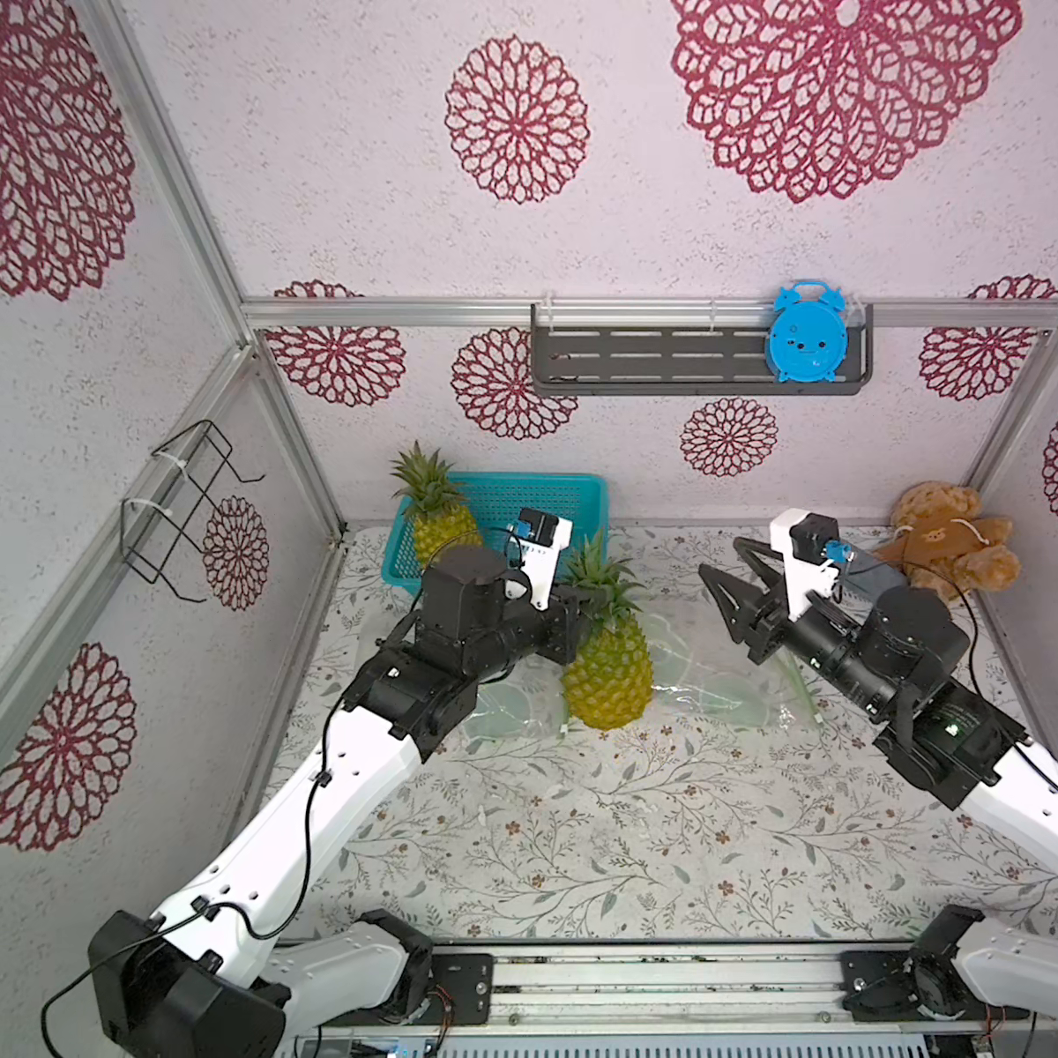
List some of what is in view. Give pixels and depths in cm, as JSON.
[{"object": "blue alarm clock", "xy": [808, 336], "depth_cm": 90.2}, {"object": "black wire rack", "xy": [145, 530], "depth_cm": 73.4}, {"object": "metal base rail", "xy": [800, 990], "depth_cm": 76.9}]
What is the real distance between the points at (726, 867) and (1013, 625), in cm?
67.8
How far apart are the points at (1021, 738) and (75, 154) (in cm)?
104.8
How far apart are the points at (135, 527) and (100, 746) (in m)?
0.242
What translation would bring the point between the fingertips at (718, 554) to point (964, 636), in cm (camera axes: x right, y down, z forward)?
15.5, 6.8, -16.1
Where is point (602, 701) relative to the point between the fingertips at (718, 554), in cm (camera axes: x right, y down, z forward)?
-11.5, 16.5, 12.4
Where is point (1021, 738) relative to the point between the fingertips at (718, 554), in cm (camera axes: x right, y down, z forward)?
20.6, 14.6, -14.4
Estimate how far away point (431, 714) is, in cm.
50.9
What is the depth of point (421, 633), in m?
0.547
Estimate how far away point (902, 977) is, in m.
0.757
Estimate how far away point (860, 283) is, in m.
0.931
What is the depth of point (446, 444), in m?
1.138
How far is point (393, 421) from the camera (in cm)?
110.8
